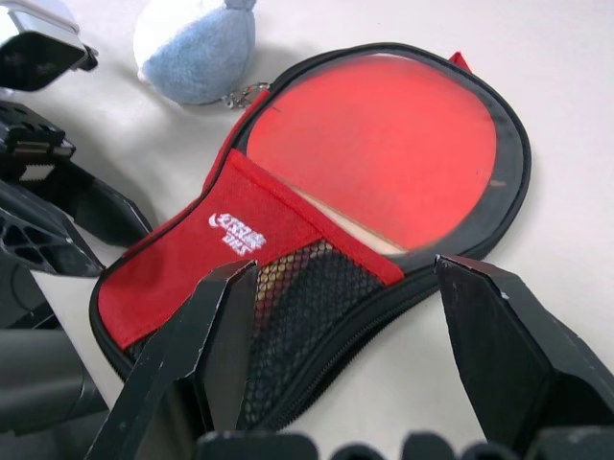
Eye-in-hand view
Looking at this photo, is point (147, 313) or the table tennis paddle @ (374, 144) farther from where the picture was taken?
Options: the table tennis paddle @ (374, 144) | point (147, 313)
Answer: the table tennis paddle @ (374, 144)
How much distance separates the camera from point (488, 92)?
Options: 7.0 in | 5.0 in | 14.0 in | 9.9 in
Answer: 9.9 in
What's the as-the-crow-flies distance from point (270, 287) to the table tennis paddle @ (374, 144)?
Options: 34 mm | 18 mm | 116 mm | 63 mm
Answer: 116 mm
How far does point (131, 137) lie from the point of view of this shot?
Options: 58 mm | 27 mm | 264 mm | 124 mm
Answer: 264 mm
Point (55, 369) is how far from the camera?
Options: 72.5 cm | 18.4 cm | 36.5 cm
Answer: 36.5 cm
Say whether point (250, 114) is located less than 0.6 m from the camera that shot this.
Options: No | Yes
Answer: Yes
